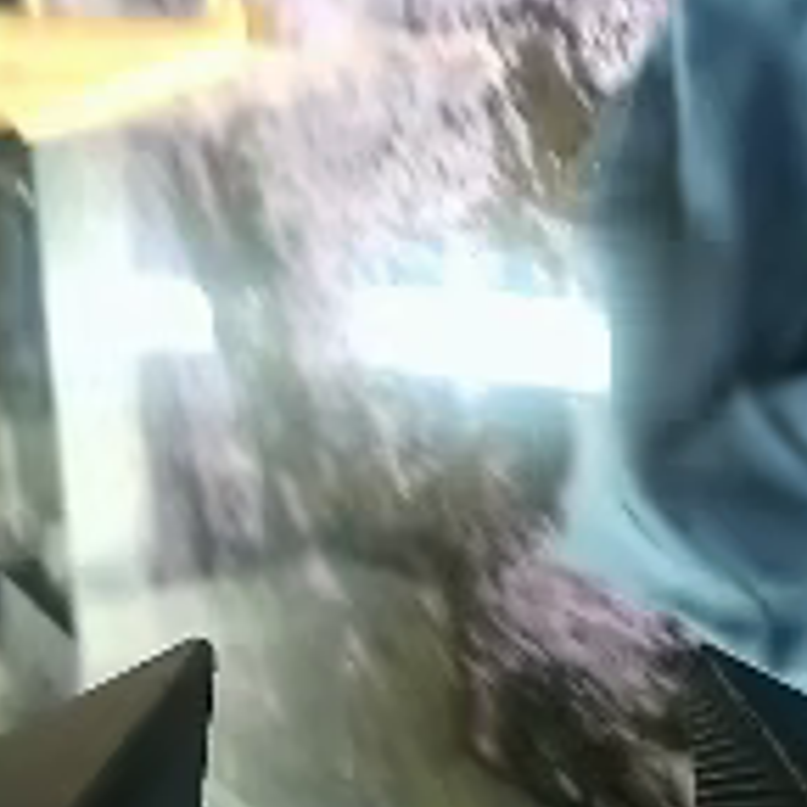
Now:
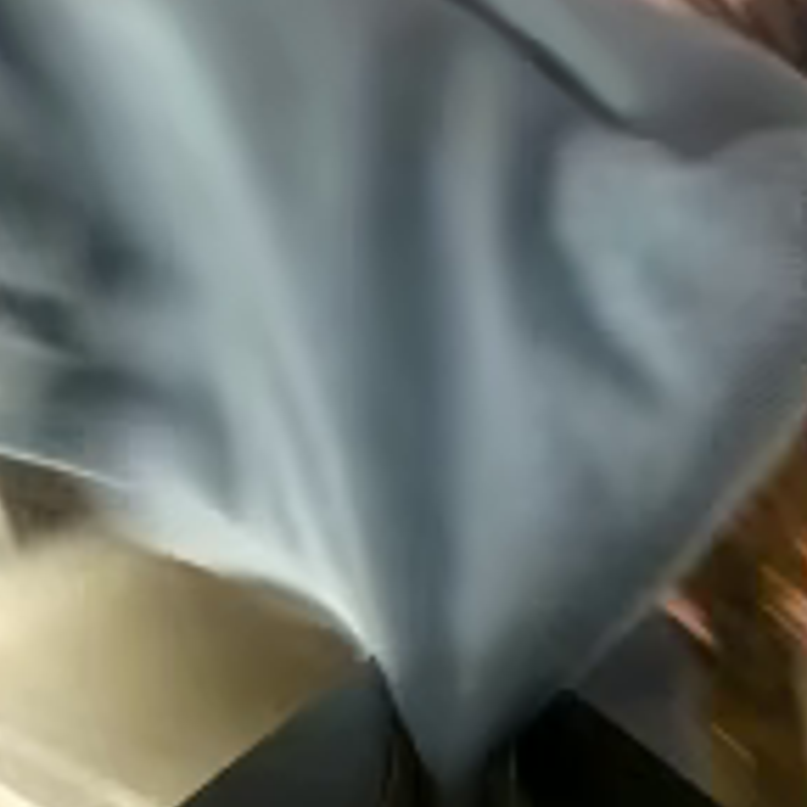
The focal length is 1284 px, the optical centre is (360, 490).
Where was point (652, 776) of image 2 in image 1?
on the gripper
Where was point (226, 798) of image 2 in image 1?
on the gripper
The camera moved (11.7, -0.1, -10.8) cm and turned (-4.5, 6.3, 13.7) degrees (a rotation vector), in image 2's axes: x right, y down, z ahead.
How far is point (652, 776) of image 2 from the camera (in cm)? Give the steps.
In image 1: it moves with the camera, so can't triangulate
Estimated depth ≈ 12.5 cm
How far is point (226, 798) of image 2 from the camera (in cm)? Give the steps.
In image 1: it moves with the camera, so can't triangulate
Estimated depth ≈ 11.9 cm
